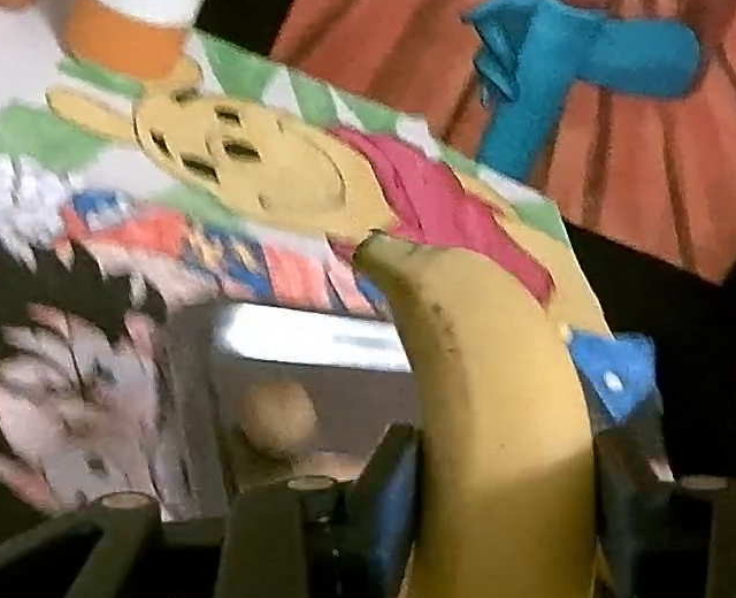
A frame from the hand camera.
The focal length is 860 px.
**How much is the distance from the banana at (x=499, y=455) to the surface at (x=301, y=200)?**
approx. 15.0 inches

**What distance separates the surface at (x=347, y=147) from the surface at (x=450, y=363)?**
approx. 17.8 inches

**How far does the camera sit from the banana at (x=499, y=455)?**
approx. 5.0 inches

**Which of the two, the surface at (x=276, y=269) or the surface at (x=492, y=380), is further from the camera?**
the surface at (x=276, y=269)

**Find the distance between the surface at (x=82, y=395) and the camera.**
approx. 11.6 inches

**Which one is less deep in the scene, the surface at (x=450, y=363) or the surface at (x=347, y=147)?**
the surface at (x=450, y=363)

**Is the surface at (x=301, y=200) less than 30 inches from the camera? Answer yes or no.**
yes

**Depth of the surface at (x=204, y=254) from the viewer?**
approx. 15.5 inches

